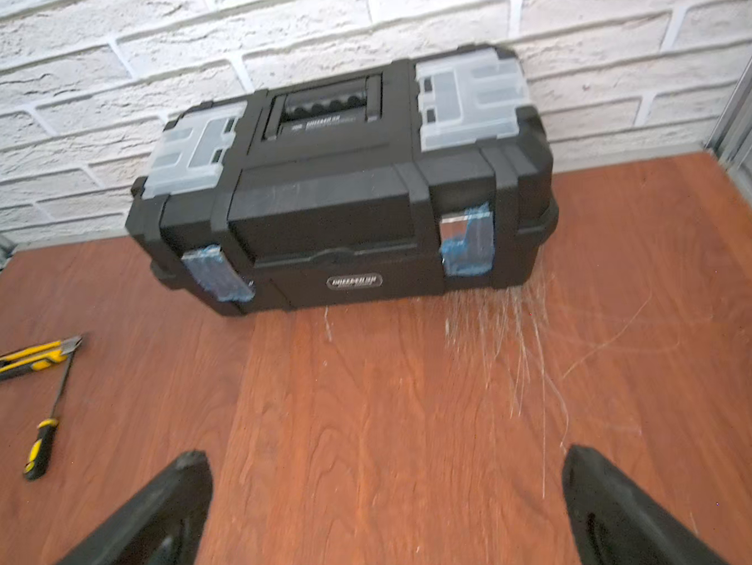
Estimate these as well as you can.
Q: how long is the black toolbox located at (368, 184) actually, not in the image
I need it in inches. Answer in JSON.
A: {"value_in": 15}
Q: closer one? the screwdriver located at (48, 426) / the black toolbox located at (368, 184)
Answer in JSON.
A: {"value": "black toolbox"}
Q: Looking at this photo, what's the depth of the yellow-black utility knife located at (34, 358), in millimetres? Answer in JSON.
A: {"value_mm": 497}
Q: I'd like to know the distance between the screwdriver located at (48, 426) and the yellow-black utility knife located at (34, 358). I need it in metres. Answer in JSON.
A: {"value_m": 0.11}
